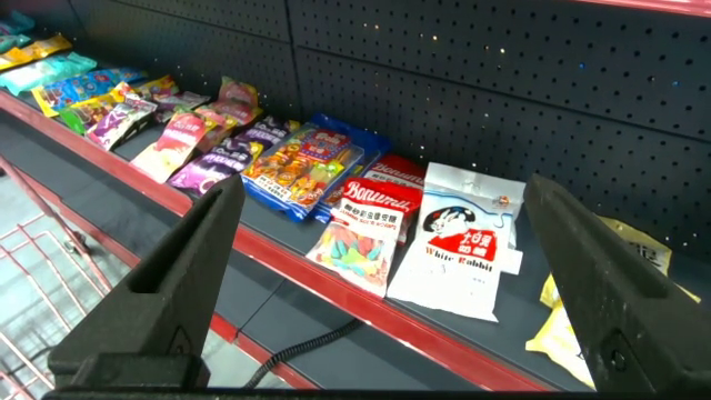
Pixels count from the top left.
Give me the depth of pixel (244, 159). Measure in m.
0.686m
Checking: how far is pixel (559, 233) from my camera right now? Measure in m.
0.106m
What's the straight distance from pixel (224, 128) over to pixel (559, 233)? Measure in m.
0.737m
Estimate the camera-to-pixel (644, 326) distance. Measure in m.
0.072m
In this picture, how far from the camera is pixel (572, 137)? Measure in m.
0.524m
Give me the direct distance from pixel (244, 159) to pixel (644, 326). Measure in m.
0.676m
